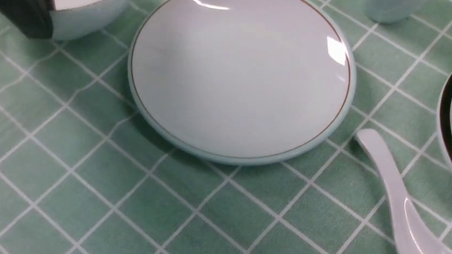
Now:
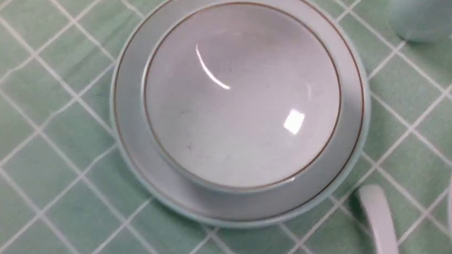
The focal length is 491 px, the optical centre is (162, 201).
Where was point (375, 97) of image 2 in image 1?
[358, 65]
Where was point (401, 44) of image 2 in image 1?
[375, 25]
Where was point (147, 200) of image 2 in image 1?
[167, 153]
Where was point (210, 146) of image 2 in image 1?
[221, 103]
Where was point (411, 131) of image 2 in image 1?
[394, 89]
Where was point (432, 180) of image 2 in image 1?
[421, 125]
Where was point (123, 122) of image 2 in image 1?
[144, 88]
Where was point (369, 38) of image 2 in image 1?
[347, 23]
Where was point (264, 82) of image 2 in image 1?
[262, 53]
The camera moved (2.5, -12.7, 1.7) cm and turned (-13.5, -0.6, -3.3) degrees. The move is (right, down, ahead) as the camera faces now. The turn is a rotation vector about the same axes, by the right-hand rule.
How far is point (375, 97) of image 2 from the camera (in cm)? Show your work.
In image 1: (358, 65)
Lens distortion: small
Corrected for the turn = (358, 65) rotated by (13.5, 0.6, 3.3) degrees = (396, -58)
Parallax in y = -58 − 97 = -155 px
Pixels from centre = -58 − 201 = -259 px
Depth = (focal length × move down − pixels from centre × move ahead) / parallax = (491 × (-12.7) − (-259) × 1.7) / (-155) = (-6235.7 − (-440.3)) / (-155) = -5795.4 / (-155) = 37.4 cm
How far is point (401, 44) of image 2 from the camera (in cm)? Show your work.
In image 1: (375, 25)
Lens distortion: small
Corrected for the turn = (375, 25) rotated by (13.5, 0.6, 3.3) degrees = (422, -107)
Parallax in y = -107 − 44 = -151 px
Pixels from centre = -107 − 201 = -308 px
Depth = (focal length × move down − pixels from centre × move ahead) / parallax = (491 × (-12.7) − (-308) × 1.7) / (-151) = (-6235.7 − (-523.6)) / (-151) = -5712.1 / (-151) = 37.8 cm
